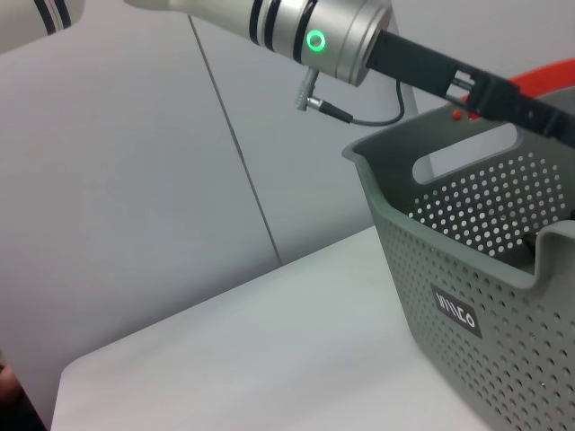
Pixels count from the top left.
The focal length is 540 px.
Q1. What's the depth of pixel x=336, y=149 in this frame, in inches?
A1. 32 in

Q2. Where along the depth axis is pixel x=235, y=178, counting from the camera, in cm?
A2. 78 cm

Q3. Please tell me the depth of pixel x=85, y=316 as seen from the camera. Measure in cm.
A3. 75 cm

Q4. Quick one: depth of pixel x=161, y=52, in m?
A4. 0.72 m

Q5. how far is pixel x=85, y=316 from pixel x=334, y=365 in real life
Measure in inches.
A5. 16 in

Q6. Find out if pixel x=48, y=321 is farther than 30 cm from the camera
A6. Yes

